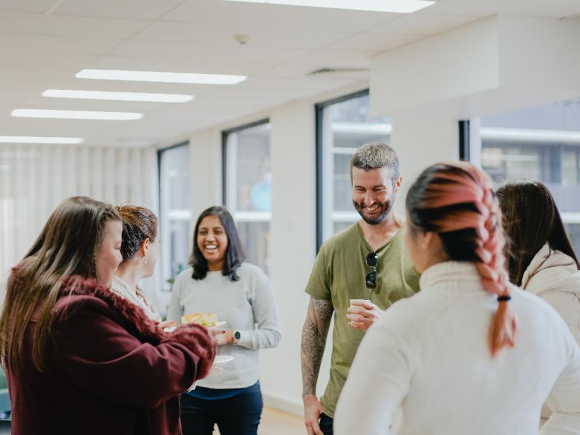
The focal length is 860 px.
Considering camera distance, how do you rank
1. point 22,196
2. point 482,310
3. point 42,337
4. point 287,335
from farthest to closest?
1. point 22,196
2. point 287,335
3. point 42,337
4. point 482,310

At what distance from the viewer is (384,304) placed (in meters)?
2.66

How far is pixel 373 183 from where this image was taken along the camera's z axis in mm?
2689

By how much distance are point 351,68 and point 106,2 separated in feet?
7.11

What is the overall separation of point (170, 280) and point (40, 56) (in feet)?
12.8

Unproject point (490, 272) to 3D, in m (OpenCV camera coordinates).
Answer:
(0.33, 0.09, 1.43)

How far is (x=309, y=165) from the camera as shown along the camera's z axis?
6.98 metres

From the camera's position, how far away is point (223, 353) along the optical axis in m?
3.71

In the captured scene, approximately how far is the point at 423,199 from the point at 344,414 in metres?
0.38

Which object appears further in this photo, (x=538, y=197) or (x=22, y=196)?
(x=22, y=196)

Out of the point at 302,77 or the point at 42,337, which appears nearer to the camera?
the point at 42,337

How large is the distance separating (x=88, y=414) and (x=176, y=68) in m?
3.82

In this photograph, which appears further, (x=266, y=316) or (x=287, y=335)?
(x=287, y=335)

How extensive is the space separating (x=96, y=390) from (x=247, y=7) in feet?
7.98

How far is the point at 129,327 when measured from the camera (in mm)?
2010

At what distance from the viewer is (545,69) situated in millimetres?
4250

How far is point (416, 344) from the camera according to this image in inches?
54.9

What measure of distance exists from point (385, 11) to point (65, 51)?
6.27 ft

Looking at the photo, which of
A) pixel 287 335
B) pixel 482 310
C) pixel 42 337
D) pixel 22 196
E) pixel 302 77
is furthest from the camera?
pixel 22 196

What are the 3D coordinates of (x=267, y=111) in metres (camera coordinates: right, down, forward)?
(-0.20, -0.94, 7.63)

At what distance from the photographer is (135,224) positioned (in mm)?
2650

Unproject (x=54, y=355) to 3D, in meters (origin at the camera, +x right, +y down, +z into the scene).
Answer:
(-0.53, 0.31, 1.91)

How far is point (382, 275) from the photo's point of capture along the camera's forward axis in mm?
2699
